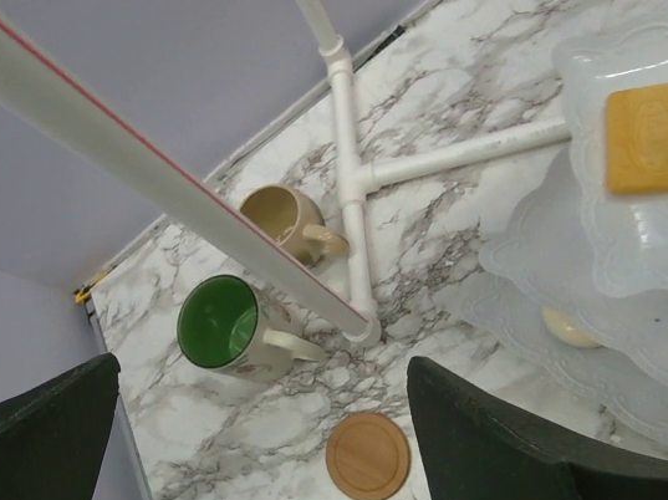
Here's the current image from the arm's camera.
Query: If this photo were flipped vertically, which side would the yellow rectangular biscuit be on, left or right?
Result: Right.
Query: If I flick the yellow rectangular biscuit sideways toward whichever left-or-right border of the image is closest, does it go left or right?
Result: Right.
